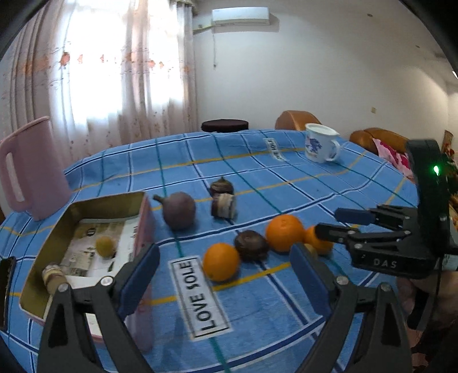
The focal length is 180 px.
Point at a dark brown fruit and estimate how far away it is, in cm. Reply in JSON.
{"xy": [252, 244], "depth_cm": 17.9}
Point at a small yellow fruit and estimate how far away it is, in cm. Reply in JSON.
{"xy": [104, 246], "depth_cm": 17.6}
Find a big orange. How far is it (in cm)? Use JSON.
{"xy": [283, 234], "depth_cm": 18.2}
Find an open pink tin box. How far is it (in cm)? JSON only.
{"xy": [86, 207], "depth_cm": 21.7}
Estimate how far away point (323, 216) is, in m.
0.24
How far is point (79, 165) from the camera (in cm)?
36.0
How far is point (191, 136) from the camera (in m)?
0.44
